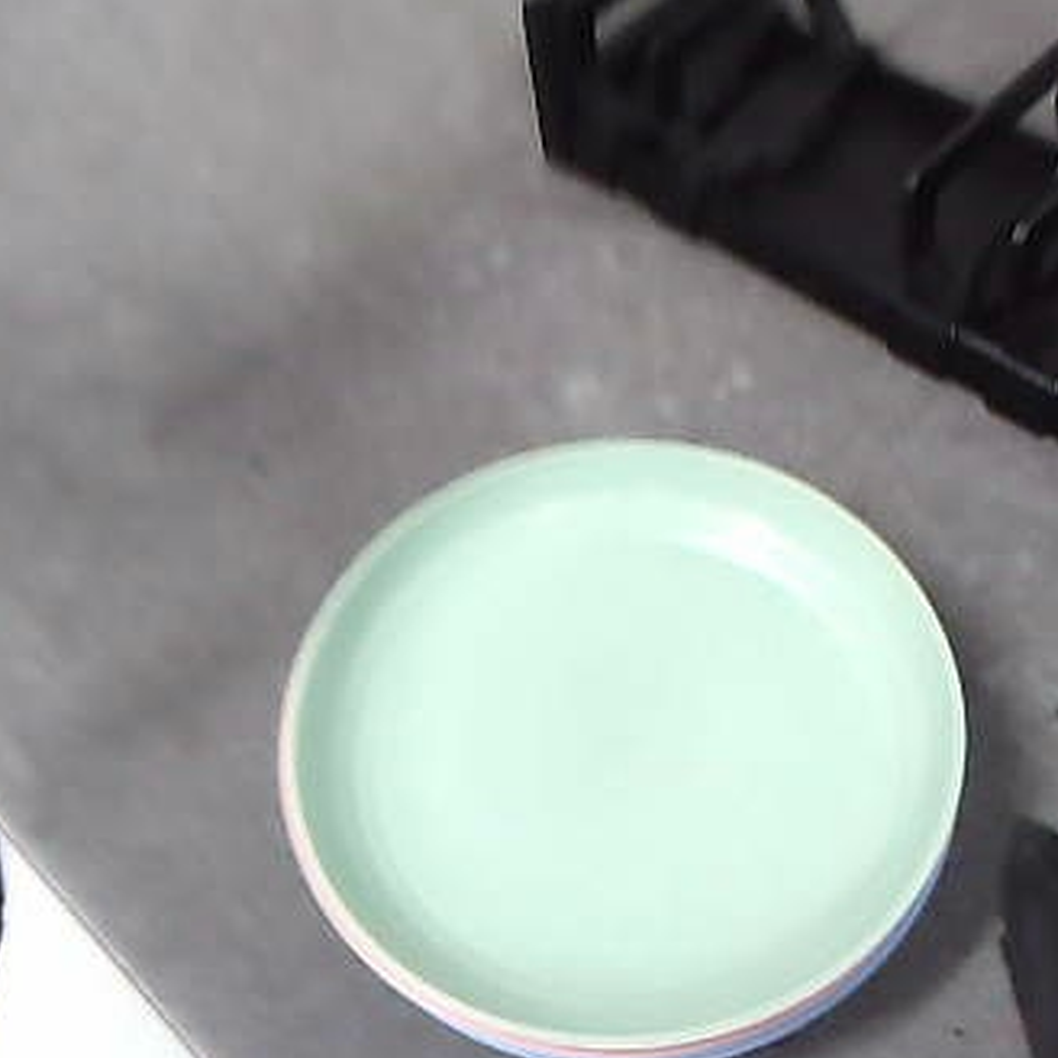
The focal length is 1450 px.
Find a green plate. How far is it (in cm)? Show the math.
Location: (620, 720)
Edge pixels: (282, 745), (962, 745)
Size in pixels = 962 - 282 = 680 px
True size: about 20.1 cm
Depth = focal length * true size / size in pixels = 1450 * 20.1 / 680 = 42.9 cm
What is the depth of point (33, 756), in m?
0.501
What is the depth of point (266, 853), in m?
0.466
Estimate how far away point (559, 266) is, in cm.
60.2
